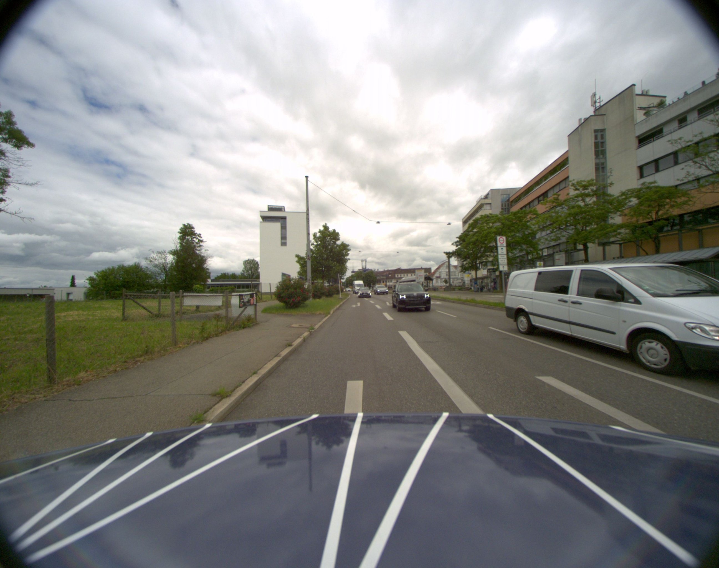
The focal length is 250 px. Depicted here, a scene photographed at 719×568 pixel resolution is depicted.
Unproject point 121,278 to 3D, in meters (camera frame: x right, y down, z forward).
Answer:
(-36.18, -1.27, 38.06)

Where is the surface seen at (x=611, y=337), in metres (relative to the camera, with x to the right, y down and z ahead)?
(4.69, 0.94, 4.72)

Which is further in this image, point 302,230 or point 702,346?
point 302,230

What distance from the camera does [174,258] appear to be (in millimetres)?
46543

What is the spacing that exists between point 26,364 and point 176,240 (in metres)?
51.3

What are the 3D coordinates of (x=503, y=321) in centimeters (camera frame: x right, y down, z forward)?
(464, 113, 820)

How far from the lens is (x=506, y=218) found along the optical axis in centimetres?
3757

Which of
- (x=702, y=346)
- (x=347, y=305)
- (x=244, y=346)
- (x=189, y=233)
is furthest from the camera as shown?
(x=189, y=233)

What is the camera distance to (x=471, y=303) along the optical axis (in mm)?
16943

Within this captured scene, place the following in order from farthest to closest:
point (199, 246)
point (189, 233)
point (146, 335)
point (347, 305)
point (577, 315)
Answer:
point (199, 246)
point (189, 233)
point (347, 305)
point (146, 335)
point (577, 315)

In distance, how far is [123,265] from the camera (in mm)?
37592

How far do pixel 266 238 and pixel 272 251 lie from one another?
4191mm

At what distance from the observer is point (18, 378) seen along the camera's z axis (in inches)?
166

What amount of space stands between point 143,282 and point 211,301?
39128 millimetres

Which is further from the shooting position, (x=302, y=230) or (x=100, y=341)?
(x=302, y=230)

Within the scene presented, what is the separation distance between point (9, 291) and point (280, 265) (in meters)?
47.0

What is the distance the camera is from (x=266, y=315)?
1405 cm

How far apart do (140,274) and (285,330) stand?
140 ft

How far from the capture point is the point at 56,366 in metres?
4.86

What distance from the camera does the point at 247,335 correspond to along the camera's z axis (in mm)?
8303

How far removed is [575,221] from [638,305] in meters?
34.7

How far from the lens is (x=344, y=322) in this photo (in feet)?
38.8

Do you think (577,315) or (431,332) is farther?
(431,332)
